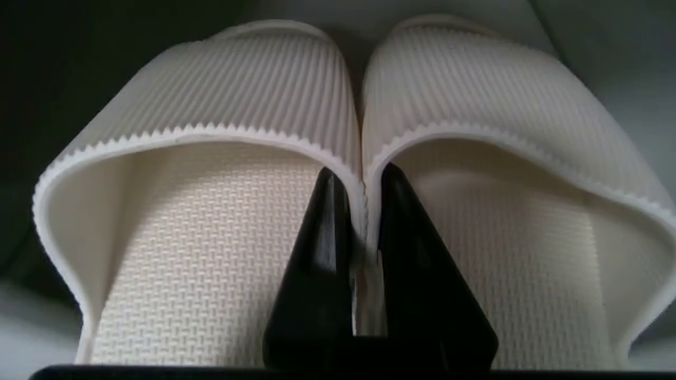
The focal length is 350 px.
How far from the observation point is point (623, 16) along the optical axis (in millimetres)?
194

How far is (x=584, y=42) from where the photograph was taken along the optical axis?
0.220 m

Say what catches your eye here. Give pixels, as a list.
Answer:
- white slippers (211,211)
